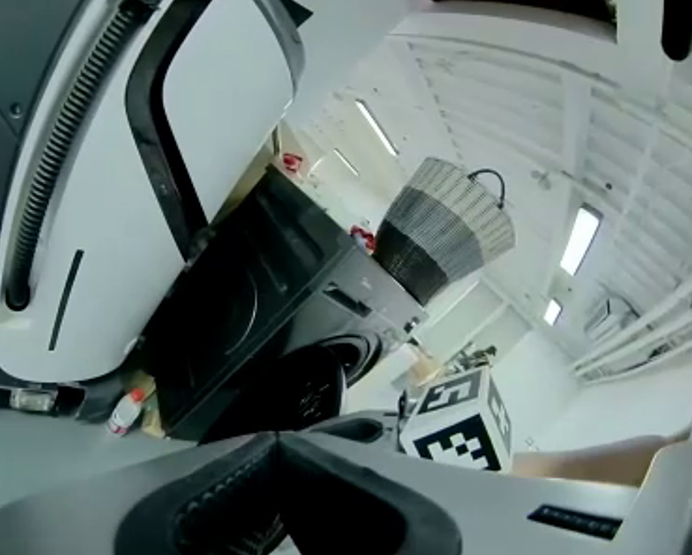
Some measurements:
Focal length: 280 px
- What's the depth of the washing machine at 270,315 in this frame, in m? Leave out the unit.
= 0.634
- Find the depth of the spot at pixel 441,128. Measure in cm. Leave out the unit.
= 323.8
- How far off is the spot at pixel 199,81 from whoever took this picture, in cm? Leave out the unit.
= 29.0
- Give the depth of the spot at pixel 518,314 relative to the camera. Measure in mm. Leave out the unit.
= 5429
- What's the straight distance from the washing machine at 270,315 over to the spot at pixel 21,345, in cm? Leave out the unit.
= 51.8
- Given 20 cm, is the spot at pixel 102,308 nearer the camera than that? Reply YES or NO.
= NO.
